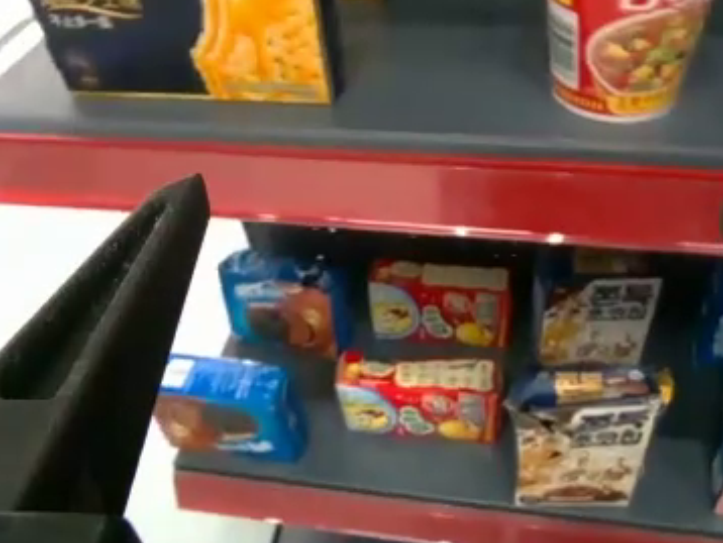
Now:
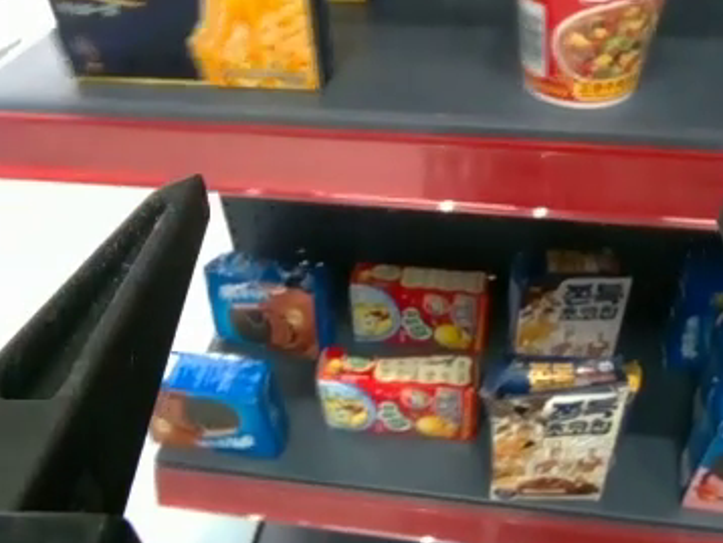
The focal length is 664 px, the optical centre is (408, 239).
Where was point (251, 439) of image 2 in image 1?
[270, 443]
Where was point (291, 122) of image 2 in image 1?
[301, 142]
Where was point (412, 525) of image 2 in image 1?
[432, 530]
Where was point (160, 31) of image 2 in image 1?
[158, 44]
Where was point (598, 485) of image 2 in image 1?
[627, 492]
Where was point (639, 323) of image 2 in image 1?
[669, 324]
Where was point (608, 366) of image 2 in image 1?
[639, 375]
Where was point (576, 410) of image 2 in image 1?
[605, 422]
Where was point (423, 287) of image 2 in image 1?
[442, 285]
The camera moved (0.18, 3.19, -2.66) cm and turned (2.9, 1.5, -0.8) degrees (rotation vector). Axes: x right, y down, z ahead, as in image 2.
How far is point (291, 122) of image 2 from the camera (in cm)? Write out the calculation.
In image 1: (301, 142)
Lens distortion: small
With the camera's turn undone = (301, 142) rotated by (-2.9, -1.5, 0.8) degrees = (285, 174)
Disparity in y = 174 - 122 = 52 px
Pixels from centre = 174 - 239 = -65 px
Depth = (focal length * move down - pixels from centre * move ahead) / disparity = (664 * 3.19 - (-65) * (-2.66)) / 52 = (2118.16 - 172.9) / 52 = 1945.26 / 52 = 37.4 cm
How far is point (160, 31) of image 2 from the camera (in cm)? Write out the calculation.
In image 1: (158, 44)
Lens distortion: small
With the camera's turn undone = (158, 44) rotated by (-2.9, -1.5, 0.8) degrees = (144, 75)
Disparity in y = 75 - 31 = 44 px
Pixels from centre = 75 - 239 = -164 px
Depth = (focal length * move down - pixels from centre * move ahead) / disparity = (664 * 3.19 - (-164) * (-2.66)) / 44 = (2118.16 - 436.24) / 44 = 1681.92 / 44 = 38.2 cm
